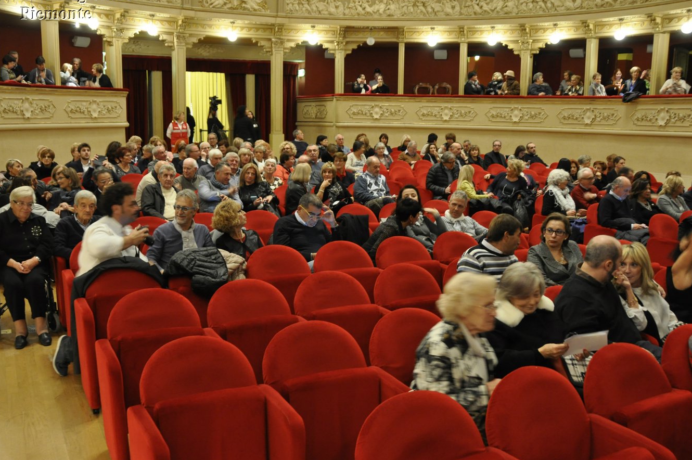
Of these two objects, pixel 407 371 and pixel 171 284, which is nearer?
pixel 407 371

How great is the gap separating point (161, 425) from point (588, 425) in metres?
1.62

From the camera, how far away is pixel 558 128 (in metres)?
14.7

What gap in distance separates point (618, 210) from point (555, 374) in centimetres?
445

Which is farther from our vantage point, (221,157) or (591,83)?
(591,83)

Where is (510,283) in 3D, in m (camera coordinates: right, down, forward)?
(0.74, 0.24, 2.93)

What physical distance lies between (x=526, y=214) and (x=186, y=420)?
5556mm

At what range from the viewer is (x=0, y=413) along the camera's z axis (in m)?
3.60

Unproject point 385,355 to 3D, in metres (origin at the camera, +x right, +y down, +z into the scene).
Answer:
(0.18, 0.59, 3.02)

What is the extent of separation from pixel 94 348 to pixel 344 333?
4.63ft

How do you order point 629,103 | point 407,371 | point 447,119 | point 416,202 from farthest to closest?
point 447,119
point 629,103
point 416,202
point 407,371

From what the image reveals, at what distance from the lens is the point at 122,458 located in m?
2.92

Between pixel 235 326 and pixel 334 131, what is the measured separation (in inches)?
547

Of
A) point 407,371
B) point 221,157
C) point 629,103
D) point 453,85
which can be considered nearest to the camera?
point 407,371

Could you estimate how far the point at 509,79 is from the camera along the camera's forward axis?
1618cm

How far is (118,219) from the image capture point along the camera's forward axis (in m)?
3.86

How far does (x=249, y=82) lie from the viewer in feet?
61.8

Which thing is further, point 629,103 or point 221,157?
point 629,103

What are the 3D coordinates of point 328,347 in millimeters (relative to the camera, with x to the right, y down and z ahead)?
(-79, 532, 2894)

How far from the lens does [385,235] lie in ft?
17.0

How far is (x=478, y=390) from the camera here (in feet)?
8.06

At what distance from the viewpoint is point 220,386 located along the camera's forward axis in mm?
2648

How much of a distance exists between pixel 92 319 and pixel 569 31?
1527 cm
